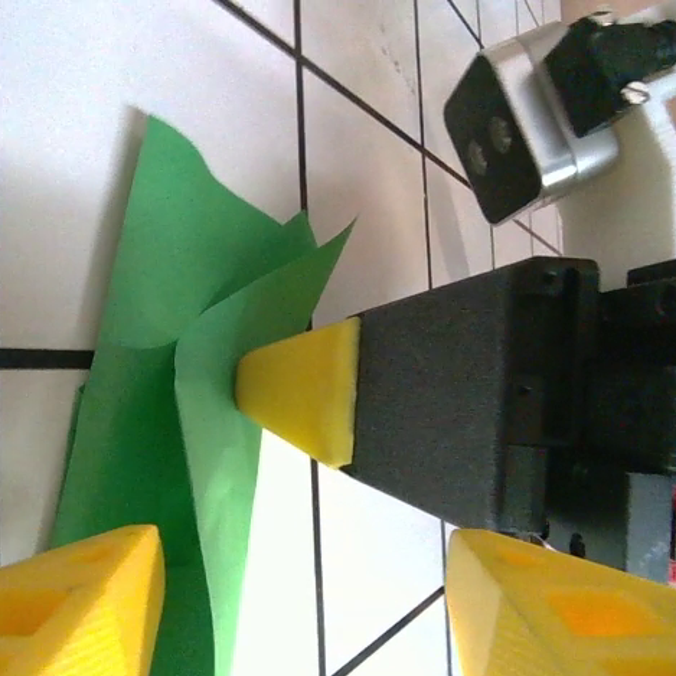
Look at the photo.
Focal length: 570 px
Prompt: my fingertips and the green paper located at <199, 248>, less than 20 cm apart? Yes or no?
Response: Yes.

